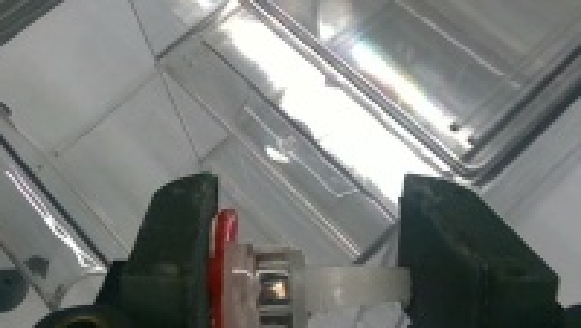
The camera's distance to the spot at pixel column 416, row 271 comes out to 9 centimetres.
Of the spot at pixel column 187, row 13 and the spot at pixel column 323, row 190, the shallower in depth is the spot at pixel column 187, row 13.
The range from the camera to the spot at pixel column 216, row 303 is 8 centimetres.
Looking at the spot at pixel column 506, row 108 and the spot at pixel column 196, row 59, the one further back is the spot at pixel column 196, row 59.
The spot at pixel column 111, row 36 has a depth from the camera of 43 centimetres.
